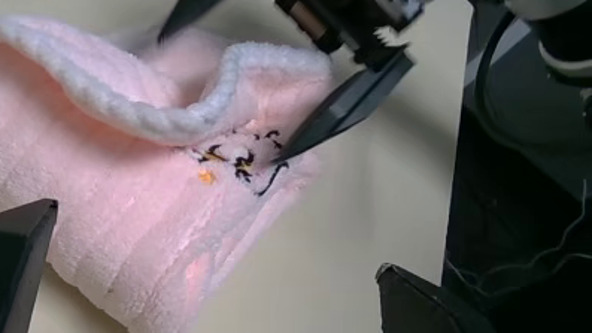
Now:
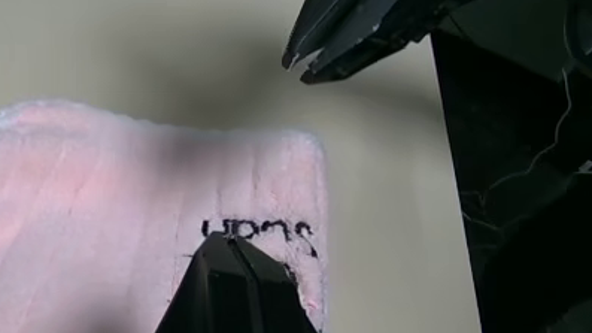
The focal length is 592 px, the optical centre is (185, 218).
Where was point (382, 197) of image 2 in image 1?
[381, 167]
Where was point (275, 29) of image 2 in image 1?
hidden
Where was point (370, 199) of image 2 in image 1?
[371, 165]
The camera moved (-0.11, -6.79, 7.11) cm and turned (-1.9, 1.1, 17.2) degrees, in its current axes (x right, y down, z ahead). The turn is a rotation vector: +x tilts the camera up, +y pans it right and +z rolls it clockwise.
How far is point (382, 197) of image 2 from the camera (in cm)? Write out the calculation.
Same point in image 1: (381, 167)
Lens distortion: small
With the camera's turn undone = (381, 167) rotated by (1.9, -1.1, -17.2) degrees = (343, 94)
Disparity in y = 94 - 197 = -103 px
Pixels from centre = 94 - 218 = -124 px
Depth = (focal length * move down - pixels from centre * move ahead) / disparity = (592 * (-6.79) - (-124) * 7.11) / (-103) = (-4019.68 - (-881.64)) / (-103) = -3138.04 / (-103) = 30.5 cm
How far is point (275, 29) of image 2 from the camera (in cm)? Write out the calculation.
Same point in image 1: hidden, so can't triangulate
Depth by eye ≈ 35.8 cm
